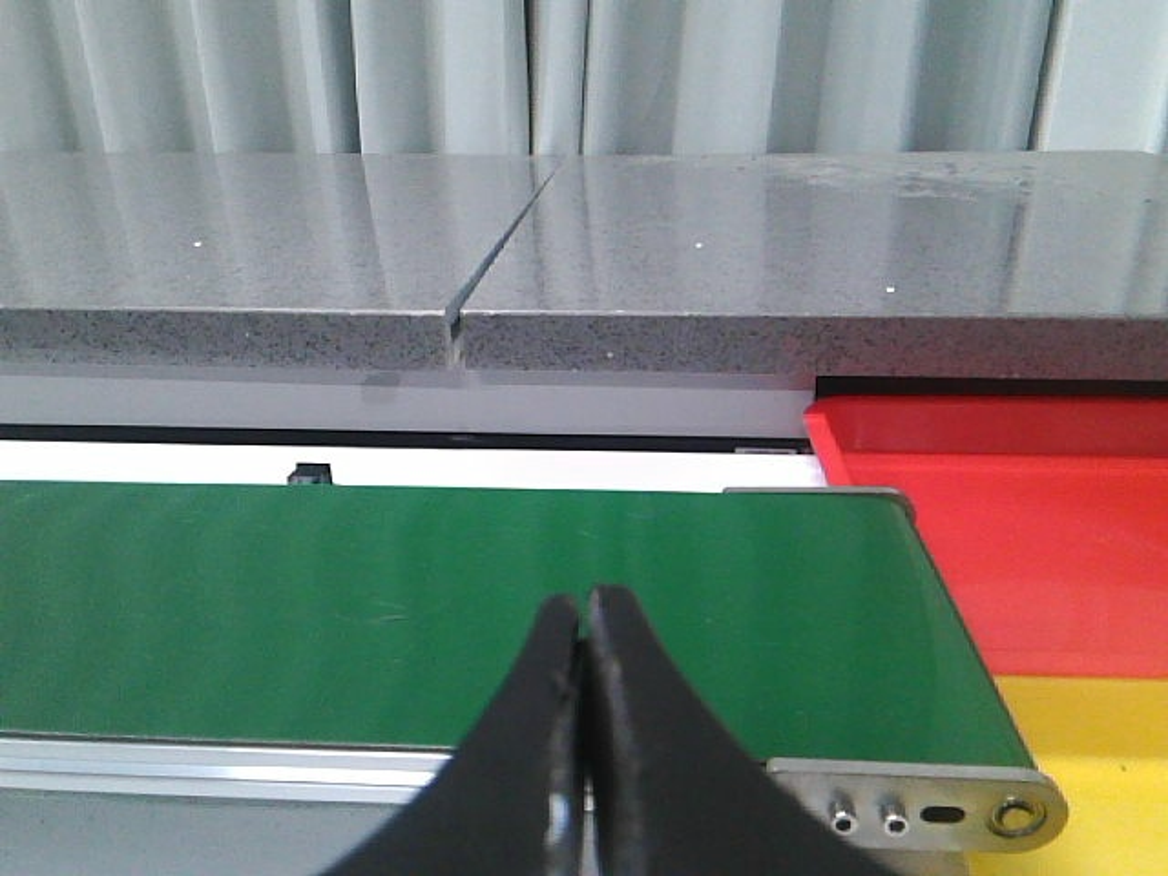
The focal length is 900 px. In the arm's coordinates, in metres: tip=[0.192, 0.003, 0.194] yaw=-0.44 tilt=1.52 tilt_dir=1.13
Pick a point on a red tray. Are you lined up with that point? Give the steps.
Red tray: pixel (1039, 530)
Where the gripper would land if lowered straight down: below the picture
Offset right in the picture ≈ 0.235 m
Offset up in the picture ≈ 0.332 m
Picture right, in the arm's axes = (cos(yaw), sin(yaw)) = (cos(-0.44), sin(-0.44)) = (0.905, -0.426)
Picture up, in the arm's axes = (-sin(yaw), cos(yaw)) = (0.426, 0.905)
Move = offset right * picture right + offset up * picture up = 0.235 * (0.905, -0.426) + 0.332 * (0.426, 0.905) = (0.354, 0.200) m
Target = tip + move = (0.192, 0.003) + (0.354, 0.200) = (0.546, 0.203) m
Distance to move = sqrt(0.354^2 + 0.200^2) = 0.407 m
Lined up (within 0.02 m)? 0.407 >= 0.02, so no
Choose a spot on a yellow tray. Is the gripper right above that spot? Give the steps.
Yellow tray: pixel (1097, 774)
Where the gripper would land if lowered straight down: below the picture
Offset right in the picture ≈ 0.180 m
Offset up in the picture ≈ 0.163 m
Picture right, in the arm's axes = (cos(yaw), sin(yaw)) = (cos(-0.44), sin(-0.44)) = (0.905, -0.426)
Picture up, in the arm's axes = (-sin(yaw), cos(yaw)) = (0.426, 0.905)
Move = offset right * picture right + offset up * picture up = 0.180 * (0.905, -0.426) + 0.163 * (0.426, 0.905) = (0.232, 0.071) m
Target = tip + move = (0.192, 0.003) + (0.232, 0.071) = (0.424, 0.074) m
Distance to move = sqrt(0.232^2 + 0.071^2) = 0.243 m
Lined up (within 0.02 m)? 0.243 >= 0.02, so no
